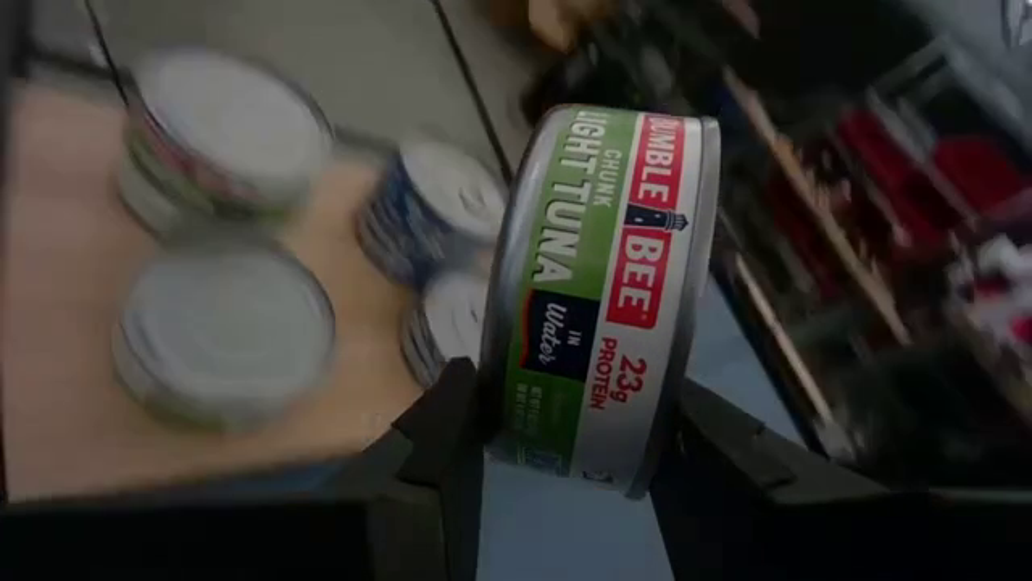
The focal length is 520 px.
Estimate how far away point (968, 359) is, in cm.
242.4
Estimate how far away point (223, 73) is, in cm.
25.7
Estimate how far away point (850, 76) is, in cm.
356.9
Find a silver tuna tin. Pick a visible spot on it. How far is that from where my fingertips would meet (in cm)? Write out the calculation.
Where the fingertips would meet: at (568, 386), depth ~ 11.0 cm
Silver tuna tin: at (599, 299), depth ~ 8.2 cm
Ahead = object depth - fingertip depth = 8.2 - 11.0 = -2.8 cm
Right of the fingertips ~ 0.2 cm
Down from the fingertips ~ -1.8 cm
Total distance = sqrt(ahead**2 + right**2 + down**2) = sqrt((-2.8)**2 + 0.2**2 + (-1.8)**2) = 3.3 cm
